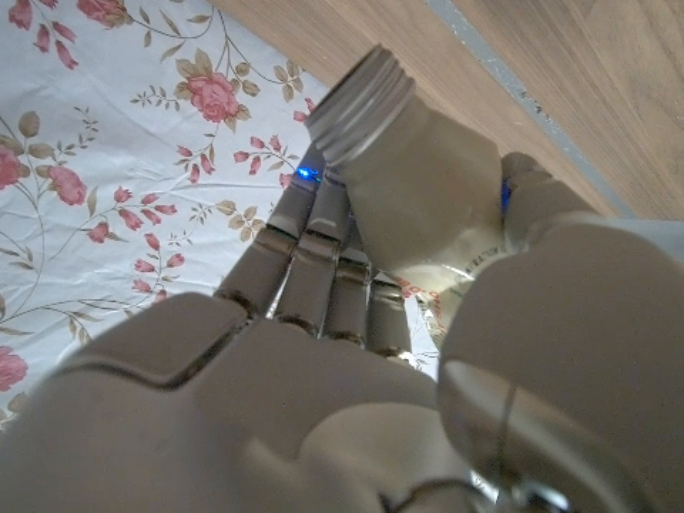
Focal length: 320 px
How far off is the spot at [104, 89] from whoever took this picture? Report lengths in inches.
15.5 inches

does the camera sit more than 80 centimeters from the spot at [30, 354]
no

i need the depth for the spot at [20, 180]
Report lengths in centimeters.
38.3 centimeters

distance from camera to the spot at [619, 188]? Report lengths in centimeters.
37.6 centimeters

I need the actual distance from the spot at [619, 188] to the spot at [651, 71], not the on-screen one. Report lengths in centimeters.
22.0 centimeters

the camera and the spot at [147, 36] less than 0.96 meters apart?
yes

